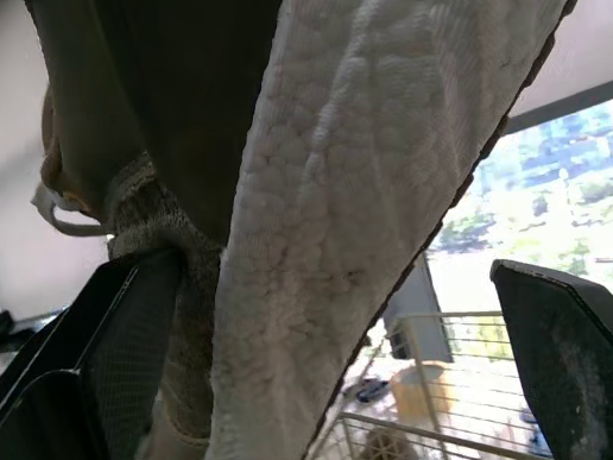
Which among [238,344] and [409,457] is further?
[409,457]

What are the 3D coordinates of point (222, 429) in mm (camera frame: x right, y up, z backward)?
(-18, -42, -97)

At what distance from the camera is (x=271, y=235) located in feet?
0.279

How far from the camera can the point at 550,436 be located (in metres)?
0.079

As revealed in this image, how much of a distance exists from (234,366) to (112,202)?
57mm

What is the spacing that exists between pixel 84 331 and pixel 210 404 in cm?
5.9

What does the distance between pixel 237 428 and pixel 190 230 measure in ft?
0.144

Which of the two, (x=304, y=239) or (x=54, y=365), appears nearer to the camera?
(x=54, y=365)

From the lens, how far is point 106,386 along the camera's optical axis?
0.066 meters

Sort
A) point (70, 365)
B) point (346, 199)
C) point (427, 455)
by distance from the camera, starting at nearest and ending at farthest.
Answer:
point (70, 365) → point (346, 199) → point (427, 455)

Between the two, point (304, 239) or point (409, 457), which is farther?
point (409, 457)

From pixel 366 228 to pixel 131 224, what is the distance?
0.196 feet

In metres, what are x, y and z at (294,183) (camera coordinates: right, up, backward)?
(-0.002, 0.008, -0.082)

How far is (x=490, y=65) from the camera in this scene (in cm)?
9.2

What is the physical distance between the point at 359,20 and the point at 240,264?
0.047 m

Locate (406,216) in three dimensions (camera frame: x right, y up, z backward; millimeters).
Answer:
(21, 3, -97)

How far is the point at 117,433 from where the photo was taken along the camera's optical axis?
0.224 ft

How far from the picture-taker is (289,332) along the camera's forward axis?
9.6cm

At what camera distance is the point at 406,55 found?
81 millimetres

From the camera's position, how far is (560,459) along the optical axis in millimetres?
76

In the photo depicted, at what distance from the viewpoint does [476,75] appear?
0.299 ft

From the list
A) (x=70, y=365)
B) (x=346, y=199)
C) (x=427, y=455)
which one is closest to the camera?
(x=70, y=365)

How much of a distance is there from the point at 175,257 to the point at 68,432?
3.9cm
